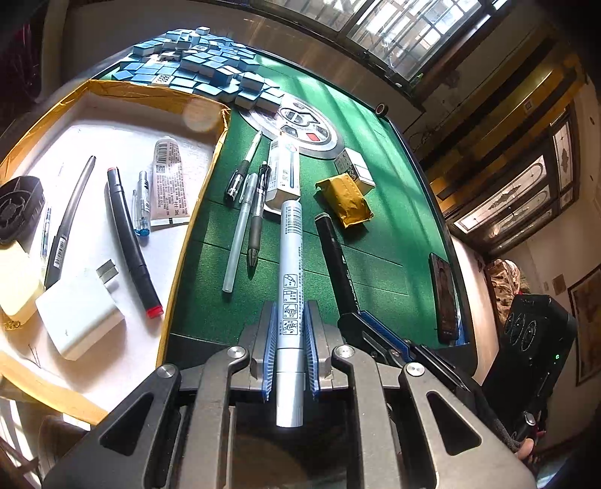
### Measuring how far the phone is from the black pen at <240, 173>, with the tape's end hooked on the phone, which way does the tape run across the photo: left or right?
left

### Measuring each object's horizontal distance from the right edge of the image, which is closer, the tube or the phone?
the phone

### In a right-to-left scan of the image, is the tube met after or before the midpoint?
after

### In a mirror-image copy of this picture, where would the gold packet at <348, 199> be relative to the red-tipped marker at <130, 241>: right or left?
left

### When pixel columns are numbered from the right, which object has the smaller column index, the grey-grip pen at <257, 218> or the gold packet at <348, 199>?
the gold packet

